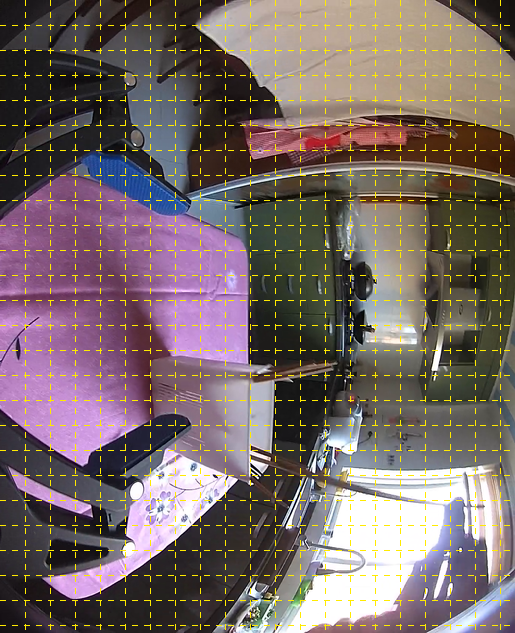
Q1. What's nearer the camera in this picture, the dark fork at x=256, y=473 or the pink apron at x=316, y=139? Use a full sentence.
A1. Of the dark fork at x=256, y=473 and the pink apron at x=316, y=139, the camera is closer to the dark fork.

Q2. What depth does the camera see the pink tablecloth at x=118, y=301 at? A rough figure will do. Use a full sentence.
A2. The image puts the pink tablecloth at x=118, y=301 at a depth of 0.26 m.

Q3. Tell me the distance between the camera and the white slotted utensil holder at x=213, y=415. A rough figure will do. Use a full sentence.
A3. The image puts the white slotted utensil holder at x=213, y=415 at a depth of 0.25 m.

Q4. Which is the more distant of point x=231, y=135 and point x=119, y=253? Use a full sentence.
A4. Of point x=231, y=135 and point x=119, y=253, the camera is farther from point x=231, y=135.

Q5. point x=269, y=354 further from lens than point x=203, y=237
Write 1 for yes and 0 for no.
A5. 1

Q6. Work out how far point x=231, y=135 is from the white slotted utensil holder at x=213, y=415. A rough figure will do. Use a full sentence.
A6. The white slotted utensil holder at x=213, y=415 lies at a distance from point x=231, y=135 of about 2.08 m.

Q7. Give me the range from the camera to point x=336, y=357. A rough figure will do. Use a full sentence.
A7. Measured from the camera, point x=336, y=357 is 1.83 m away.

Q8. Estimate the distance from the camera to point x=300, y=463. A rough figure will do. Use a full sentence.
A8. From the viewpoint of this photo, point x=300, y=463 is 0.97 m away.

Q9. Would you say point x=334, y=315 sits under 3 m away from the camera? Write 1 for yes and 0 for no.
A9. 1

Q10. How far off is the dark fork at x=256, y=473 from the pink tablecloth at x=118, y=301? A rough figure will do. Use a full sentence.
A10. Taking depth into account, the pink tablecloth at x=118, y=301 and the dark fork at x=256, y=473 are 0.27 m apart.

